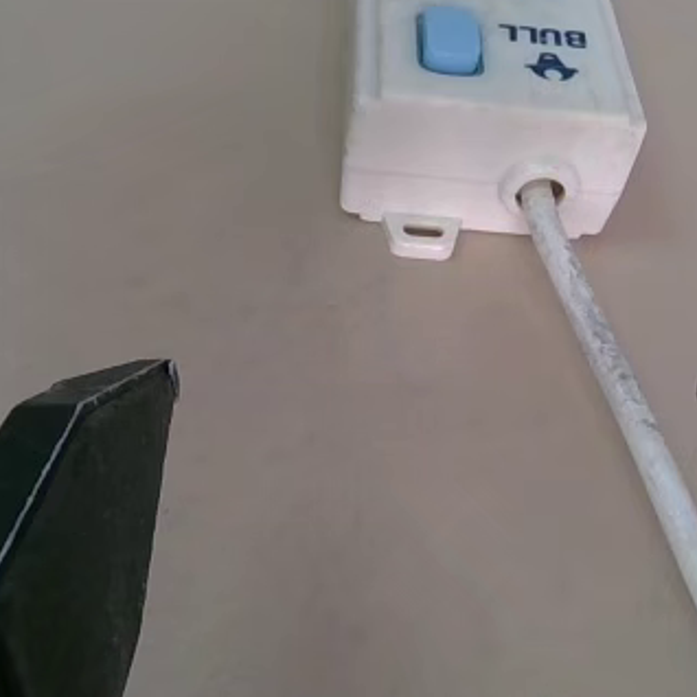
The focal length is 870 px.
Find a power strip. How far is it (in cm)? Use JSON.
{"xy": [494, 75], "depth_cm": 17.7}
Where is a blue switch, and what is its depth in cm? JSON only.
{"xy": [450, 31], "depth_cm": 17.8}
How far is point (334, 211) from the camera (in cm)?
20.5
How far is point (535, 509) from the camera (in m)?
0.17
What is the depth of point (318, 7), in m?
0.25
